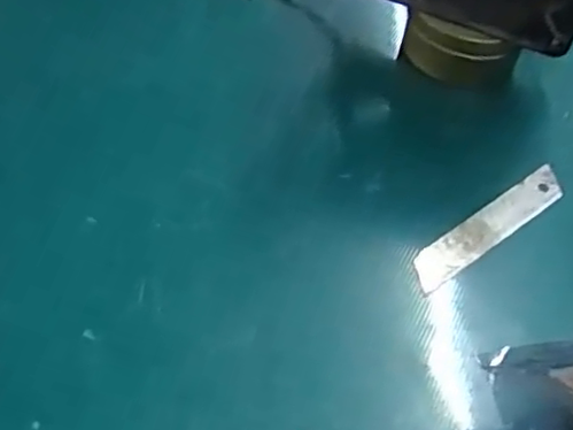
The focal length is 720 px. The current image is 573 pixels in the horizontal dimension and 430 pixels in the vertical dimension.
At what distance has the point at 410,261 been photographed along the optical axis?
319 mm

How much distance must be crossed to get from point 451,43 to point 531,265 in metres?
0.121

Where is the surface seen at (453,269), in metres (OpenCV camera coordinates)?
(0.073, 0.024, 0.316)

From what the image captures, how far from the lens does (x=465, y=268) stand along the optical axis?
317 millimetres

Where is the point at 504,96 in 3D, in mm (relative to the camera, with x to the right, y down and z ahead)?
(120, -66, 400)

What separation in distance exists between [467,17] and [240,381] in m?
0.215

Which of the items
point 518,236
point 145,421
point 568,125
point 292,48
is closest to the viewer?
point 145,421

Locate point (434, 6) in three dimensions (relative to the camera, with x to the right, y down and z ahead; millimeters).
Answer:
(76, -107, 373)

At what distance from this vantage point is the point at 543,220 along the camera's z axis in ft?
1.099

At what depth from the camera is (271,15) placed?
0.419m

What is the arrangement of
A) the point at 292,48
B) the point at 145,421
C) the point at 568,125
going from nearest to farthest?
the point at 145,421 < the point at 568,125 < the point at 292,48

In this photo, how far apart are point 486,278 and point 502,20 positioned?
133 millimetres

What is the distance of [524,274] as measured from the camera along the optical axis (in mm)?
318

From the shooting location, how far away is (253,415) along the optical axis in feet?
0.890

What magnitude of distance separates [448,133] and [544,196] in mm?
64

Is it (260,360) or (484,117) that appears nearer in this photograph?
(260,360)

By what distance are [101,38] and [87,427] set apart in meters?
0.250

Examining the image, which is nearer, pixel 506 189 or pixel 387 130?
pixel 506 189

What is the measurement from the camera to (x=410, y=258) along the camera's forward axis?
0.320 m

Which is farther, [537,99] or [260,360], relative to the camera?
[537,99]

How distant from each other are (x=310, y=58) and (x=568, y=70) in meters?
0.143

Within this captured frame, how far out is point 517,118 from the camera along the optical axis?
0.382 meters

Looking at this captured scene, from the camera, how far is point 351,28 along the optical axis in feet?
1.370
